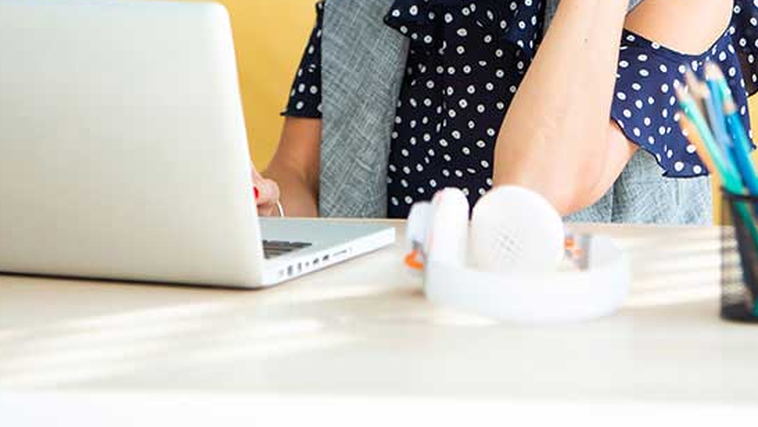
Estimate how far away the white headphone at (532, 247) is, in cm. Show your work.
Edge pixels: (408, 256), (628, 256)
Real span parallel to the image plane ~ 18.8 cm
Span in the image = 628 - 408 = 220 px
Focal length ~ 4160 px
Depth = focal length * real span / span in the image = 4160 * 18.8 / 220 = 355.5 cm
